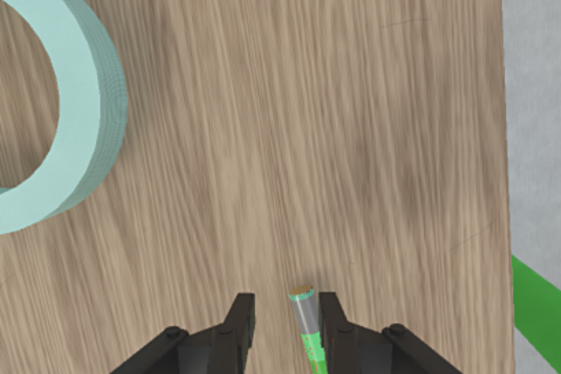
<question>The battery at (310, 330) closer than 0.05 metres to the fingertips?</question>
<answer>Yes</answer>
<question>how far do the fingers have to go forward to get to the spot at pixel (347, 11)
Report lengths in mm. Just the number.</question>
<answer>35</answer>
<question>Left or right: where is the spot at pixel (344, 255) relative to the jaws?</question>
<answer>right</answer>
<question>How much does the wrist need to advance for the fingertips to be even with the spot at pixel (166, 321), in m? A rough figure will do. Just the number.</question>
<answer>0.04</answer>
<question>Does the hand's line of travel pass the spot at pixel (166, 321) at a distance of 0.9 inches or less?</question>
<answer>No</answer>
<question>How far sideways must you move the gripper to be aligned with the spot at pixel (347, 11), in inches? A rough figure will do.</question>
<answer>right 1</answer>
